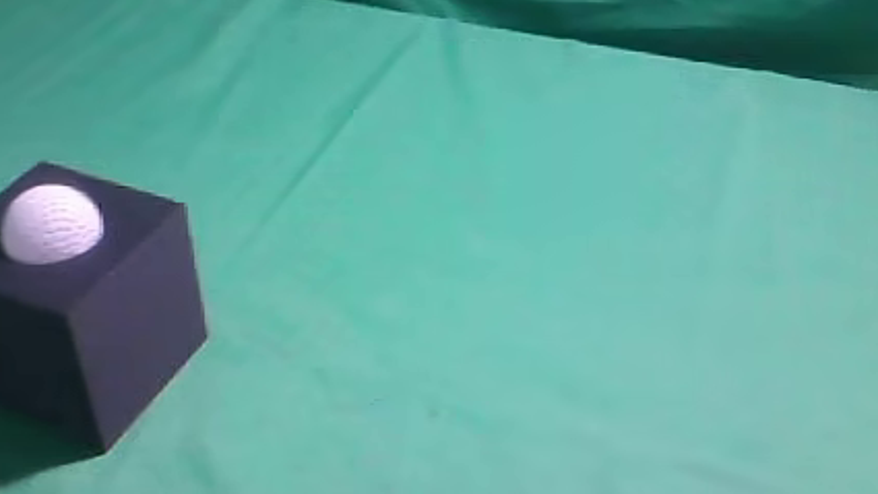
Would the ball make it through a 20 millimetres-wide passage? Yes or no?
=> No
What is the direct line distance between the cube at column 69, row 309 and the ball at column 50, row 224?
=> About 44 millimetres
distance camera the cube
=> About 394 millimetres
